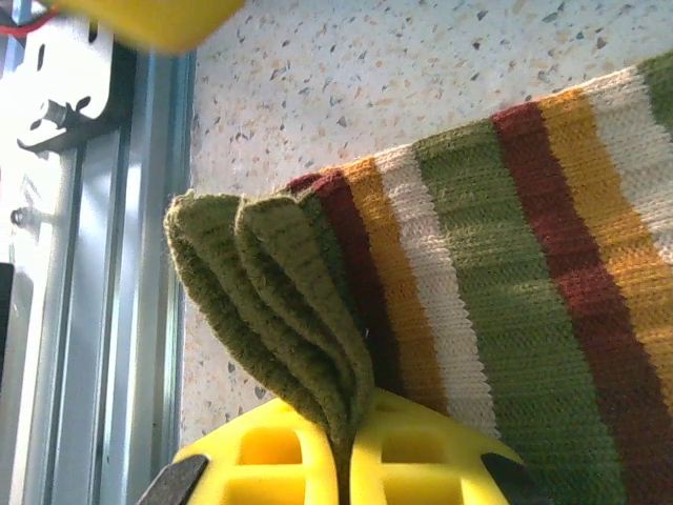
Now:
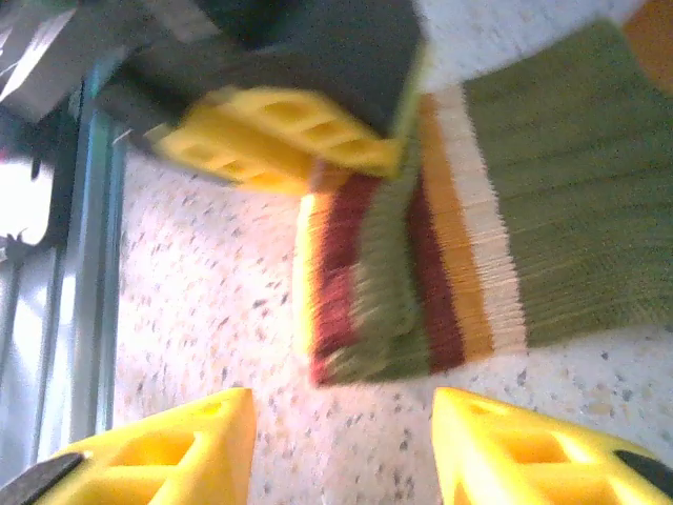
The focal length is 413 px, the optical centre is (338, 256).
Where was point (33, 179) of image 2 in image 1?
[90, 42]
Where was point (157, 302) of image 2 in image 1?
hidden
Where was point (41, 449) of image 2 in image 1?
[110, 356]
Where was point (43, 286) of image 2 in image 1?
[107, 174]
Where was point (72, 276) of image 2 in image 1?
[137, 166]
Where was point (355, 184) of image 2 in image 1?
moved
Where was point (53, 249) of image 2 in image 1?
[116, 134]
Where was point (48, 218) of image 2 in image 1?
[109, 92]
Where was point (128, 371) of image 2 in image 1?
hidden
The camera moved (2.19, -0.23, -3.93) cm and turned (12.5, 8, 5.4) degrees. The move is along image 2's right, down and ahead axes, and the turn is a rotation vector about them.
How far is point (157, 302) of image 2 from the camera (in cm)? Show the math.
Match in image 1: hidden, so can't triangulate
Depth: about 16.7 cm
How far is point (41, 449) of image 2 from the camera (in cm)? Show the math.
Match in image 1: (110, 356)
Lens distortion: small
With the camera's turn undone = (110, 356) rotated by (-12.5, -8, -5.4) degrees = (18, 504)
Disparity in y = 504 - 449 = 55 px
Pixels from centre = 504 - 256 = 248 px
Depth = (focal length * move down - pixels from centre * move ahead) / disparity = (413 * (-0.23) - 248 * (-3.93)) / 55 = (-94.99 - (-974.64)) / 55 = 879.65 / 55 = 16.0 cm
